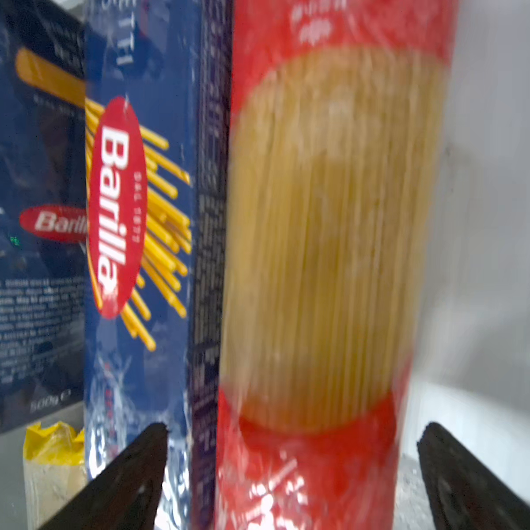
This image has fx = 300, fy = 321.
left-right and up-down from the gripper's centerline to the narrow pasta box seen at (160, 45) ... left: 0.05 m; up: 0.11 m
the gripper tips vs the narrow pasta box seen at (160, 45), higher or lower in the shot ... lower
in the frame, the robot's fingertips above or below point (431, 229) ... below
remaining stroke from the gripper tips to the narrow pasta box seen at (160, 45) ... 0.08 m
